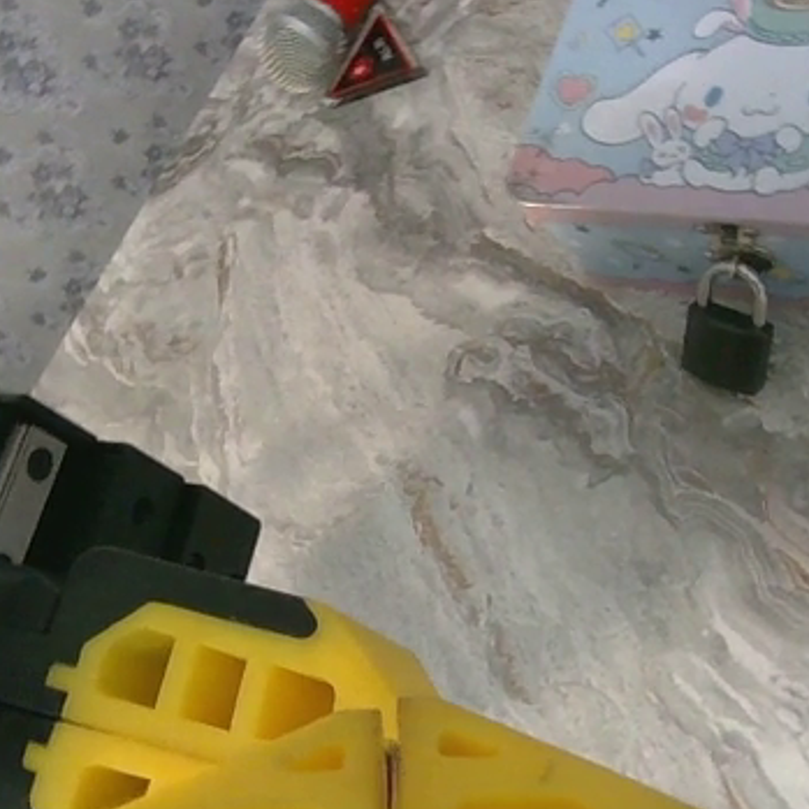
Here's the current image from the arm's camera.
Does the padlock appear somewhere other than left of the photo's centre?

yes

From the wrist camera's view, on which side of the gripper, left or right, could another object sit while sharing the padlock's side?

right

